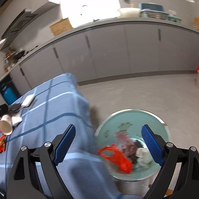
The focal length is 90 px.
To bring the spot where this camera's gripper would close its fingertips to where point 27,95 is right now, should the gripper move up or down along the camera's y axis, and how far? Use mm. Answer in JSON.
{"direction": "up", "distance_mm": 61}

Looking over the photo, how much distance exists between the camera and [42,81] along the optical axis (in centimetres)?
130.6

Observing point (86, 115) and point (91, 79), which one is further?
point (91, 79)

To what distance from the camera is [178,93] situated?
77.6 centimetres

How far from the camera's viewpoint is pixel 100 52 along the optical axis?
98.8 centimetres

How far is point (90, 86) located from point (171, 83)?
1.06 meters

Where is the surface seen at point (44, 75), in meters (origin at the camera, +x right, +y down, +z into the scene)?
(-0.834, -0.360, 1.233)

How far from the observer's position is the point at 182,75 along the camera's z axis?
0.97m

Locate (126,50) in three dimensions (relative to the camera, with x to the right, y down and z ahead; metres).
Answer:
(0.291, -0.556, 0.940)

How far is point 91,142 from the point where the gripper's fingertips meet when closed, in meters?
0.11

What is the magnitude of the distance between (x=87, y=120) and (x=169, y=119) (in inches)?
28.07

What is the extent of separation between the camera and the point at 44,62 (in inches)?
43.04

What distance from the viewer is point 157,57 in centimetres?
92.4

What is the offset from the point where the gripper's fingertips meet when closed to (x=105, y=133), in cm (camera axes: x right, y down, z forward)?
(0.7, 7.7, 17.6)

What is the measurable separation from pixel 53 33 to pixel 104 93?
4.310 feet

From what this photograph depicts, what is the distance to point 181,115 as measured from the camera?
0.59 metres

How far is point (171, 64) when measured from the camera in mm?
932

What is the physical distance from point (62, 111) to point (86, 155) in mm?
125

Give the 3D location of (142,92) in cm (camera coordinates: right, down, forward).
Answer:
(46.2, -7.8, 93.7)

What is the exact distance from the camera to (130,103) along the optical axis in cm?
87.5

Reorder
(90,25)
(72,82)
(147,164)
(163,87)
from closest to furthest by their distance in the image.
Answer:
(147,164) < (72,82) < (90,25) < (163,87)

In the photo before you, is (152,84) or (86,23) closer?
(152,84)

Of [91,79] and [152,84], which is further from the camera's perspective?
[91,79]

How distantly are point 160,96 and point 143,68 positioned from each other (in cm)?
44.0

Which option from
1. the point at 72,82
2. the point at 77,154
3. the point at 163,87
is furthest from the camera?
the point at 163,87

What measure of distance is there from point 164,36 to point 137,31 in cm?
33.6

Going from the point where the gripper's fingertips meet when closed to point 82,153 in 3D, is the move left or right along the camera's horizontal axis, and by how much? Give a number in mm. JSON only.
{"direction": "left", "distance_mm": 45}
